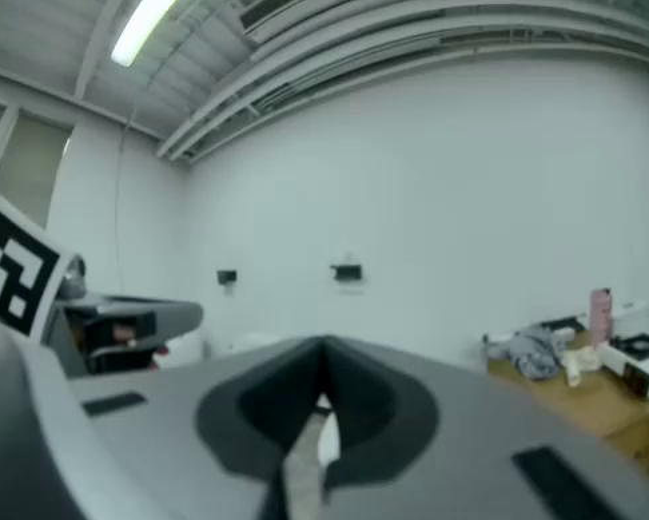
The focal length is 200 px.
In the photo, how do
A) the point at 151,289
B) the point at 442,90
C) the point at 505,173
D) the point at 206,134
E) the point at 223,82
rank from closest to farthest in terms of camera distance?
the point at 505,173 → the point at 442,90 → the point at 223,82 → the point at 151,289 → the point at 206,134

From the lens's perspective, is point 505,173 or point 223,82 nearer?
point 505,173

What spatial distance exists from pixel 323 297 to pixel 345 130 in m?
1.230

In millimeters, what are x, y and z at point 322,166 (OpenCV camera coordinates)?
(-14, -696, 1390)

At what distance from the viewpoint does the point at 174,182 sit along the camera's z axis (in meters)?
2.251

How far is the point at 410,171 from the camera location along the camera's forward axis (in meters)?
1.105

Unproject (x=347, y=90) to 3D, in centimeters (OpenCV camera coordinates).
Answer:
(19.8, -138.7, 130.6)

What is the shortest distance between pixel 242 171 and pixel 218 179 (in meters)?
0.430

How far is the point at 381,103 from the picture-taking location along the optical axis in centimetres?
118.5

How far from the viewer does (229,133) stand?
201.6cm

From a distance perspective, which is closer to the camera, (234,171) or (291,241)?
(291,241)

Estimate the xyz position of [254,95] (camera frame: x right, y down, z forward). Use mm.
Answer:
(-600, -1378, 1315)

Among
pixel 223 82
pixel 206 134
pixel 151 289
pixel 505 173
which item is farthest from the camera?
pixel 206 134

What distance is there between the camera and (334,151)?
1.348 meters

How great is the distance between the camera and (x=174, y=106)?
5.275ft

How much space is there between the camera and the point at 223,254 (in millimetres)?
1865

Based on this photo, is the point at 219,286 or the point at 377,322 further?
the point at 219,286

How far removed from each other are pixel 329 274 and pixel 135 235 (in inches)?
89.77

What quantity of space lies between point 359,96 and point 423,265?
1346 mm

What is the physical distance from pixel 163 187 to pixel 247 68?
6.272 ft

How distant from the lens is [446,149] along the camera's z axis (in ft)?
3.280

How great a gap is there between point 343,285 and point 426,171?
0.876m

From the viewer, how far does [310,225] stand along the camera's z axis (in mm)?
1416
